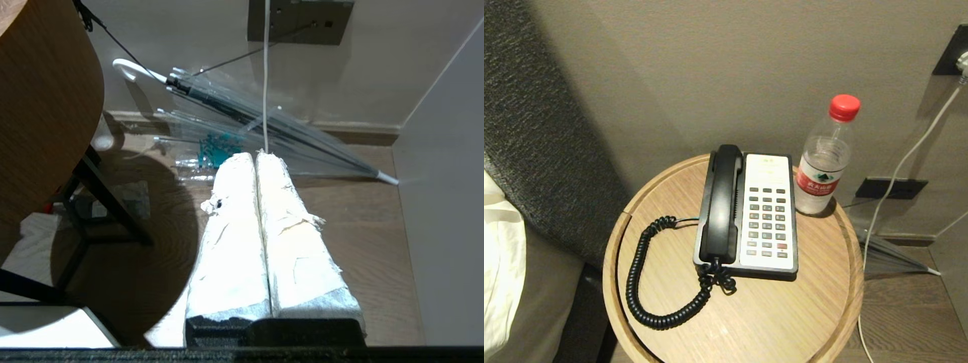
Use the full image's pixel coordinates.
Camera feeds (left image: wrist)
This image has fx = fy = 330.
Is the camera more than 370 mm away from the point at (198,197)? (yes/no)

Yes

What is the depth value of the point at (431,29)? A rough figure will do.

Around 592 mm

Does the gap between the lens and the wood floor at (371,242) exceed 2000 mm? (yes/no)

No

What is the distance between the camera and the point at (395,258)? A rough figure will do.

Around 785 mm

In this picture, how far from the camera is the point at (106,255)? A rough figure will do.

Around 755 mm

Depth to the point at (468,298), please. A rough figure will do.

Around 580 mm

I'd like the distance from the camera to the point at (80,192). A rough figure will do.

Around 800 mm

